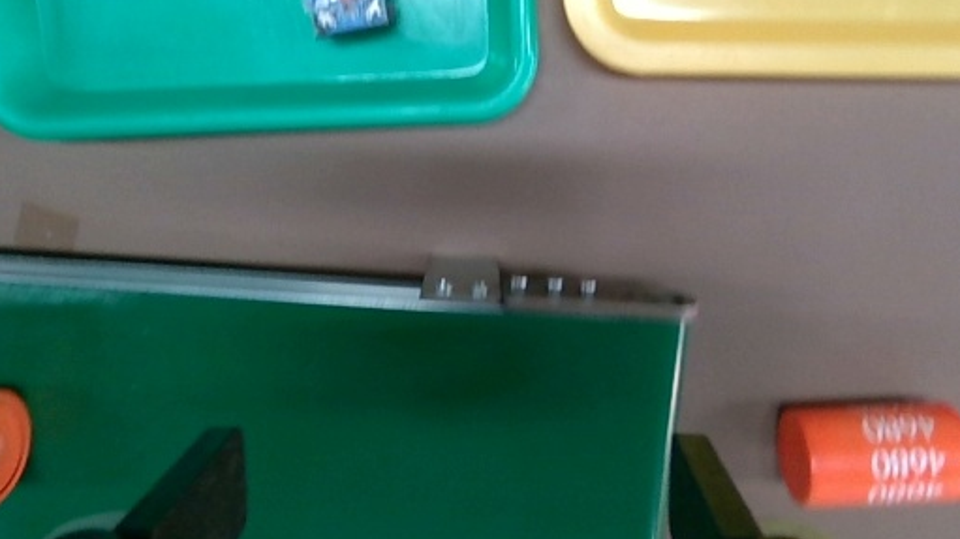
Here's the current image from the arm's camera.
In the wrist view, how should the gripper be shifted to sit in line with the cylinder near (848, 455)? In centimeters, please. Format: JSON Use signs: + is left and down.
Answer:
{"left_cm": -17.4, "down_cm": 9.0}
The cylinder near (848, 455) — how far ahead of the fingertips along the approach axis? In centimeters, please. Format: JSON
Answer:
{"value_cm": 17.2}
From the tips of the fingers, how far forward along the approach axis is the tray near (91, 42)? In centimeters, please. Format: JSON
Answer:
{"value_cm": 19.4}
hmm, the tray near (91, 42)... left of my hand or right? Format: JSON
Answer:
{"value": "left"}
